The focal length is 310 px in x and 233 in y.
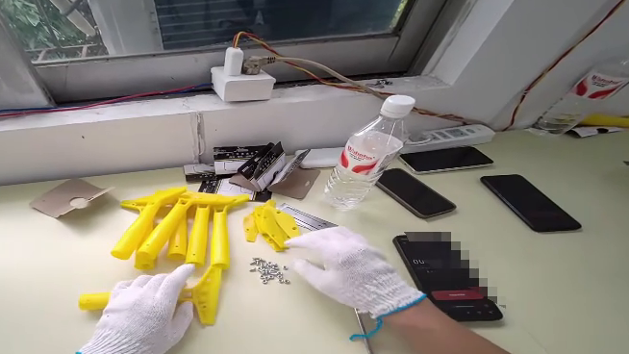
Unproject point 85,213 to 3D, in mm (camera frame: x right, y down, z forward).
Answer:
(-389, 69, 442)

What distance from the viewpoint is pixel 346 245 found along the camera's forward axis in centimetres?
36.8

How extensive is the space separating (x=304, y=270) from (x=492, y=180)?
47.3 cm

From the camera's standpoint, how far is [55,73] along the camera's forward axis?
0.486 m

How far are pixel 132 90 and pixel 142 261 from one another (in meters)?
0.429

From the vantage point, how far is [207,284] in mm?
362

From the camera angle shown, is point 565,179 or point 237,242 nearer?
point 237,242

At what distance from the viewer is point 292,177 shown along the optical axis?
0.614 meters

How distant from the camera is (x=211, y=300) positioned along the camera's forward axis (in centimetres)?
34.7

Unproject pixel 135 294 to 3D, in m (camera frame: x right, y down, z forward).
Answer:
(-0.196, 0.171, 0.281)

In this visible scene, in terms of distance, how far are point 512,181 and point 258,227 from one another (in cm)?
48.6

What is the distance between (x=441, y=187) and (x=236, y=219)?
0.383m

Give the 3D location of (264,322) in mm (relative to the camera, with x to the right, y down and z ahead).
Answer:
(-54, 236, 343)

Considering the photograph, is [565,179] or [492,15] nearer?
[492,15]

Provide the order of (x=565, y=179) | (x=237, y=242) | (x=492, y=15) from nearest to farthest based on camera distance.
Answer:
(x=237, y=242) < (x=492, y=15) < (x=565, y=179)

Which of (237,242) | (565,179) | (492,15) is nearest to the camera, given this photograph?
(237,242)

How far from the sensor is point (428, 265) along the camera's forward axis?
482 millimetres

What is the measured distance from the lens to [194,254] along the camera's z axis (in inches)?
15.11

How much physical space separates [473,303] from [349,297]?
0.187 metres

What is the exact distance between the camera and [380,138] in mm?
487

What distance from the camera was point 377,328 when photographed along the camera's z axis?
13.68 inches

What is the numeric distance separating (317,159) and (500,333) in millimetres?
436
